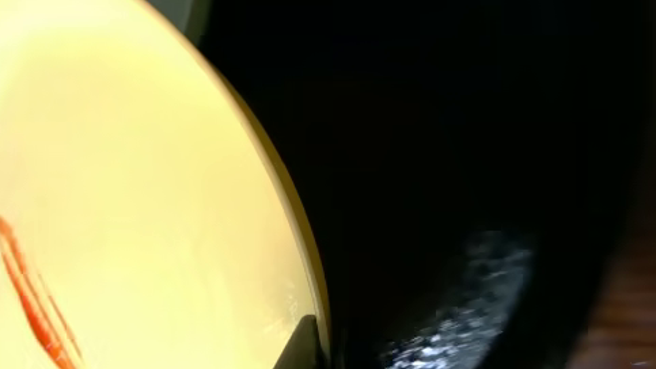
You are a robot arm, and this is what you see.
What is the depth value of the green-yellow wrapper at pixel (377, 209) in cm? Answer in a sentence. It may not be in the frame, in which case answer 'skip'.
skip
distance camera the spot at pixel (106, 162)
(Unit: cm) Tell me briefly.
Roughly 11.8 centimeters from the viewpoint.
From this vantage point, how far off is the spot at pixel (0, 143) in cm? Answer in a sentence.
It's about 13.1 centimeters away.
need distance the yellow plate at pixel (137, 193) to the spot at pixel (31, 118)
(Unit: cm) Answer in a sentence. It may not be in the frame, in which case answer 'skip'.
It comes to 4.0 centimeters.
